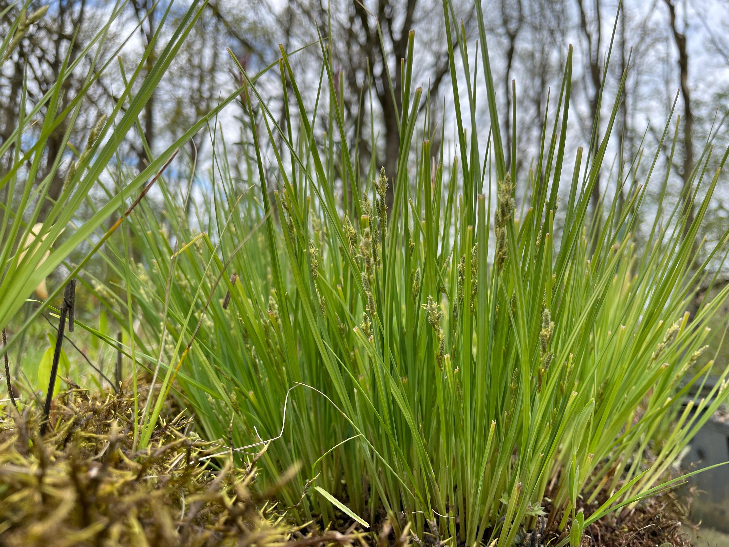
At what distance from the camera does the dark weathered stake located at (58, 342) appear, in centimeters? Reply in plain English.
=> Somewhere near 17.1 cm.
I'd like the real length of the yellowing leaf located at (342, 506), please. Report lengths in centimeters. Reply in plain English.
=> Somewhere around 2.5 cm.
